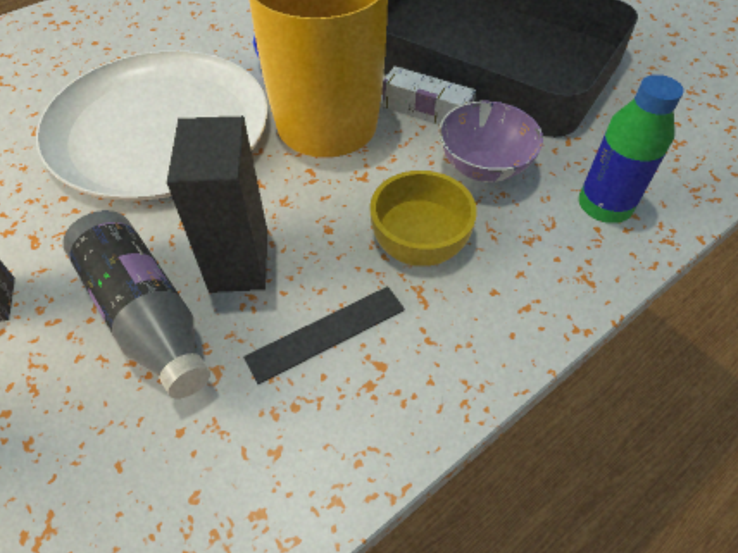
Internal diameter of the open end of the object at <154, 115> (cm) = 21
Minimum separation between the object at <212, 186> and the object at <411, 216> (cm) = 9
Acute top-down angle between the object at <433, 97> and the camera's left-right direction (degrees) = 26
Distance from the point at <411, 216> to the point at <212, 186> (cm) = 19
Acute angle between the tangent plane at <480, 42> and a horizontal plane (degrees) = 0
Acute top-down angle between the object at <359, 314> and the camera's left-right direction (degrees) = 31
